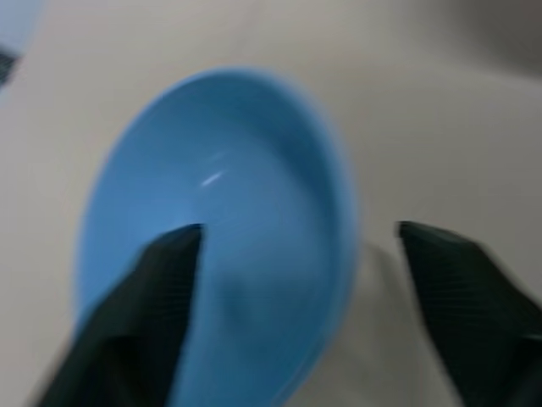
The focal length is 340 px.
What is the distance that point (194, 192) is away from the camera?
6.80 inches

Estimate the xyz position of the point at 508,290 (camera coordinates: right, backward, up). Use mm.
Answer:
(48, -66, -17)

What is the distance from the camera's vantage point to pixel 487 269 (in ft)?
0.231

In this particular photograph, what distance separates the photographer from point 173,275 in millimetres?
75

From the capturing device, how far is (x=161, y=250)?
79 mm

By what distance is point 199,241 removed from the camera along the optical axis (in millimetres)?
94

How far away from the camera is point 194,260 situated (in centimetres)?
9.0

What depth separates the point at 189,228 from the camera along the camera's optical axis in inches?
3.73

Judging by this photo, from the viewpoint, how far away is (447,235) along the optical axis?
0.085 meters

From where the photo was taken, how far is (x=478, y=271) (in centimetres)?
7.0
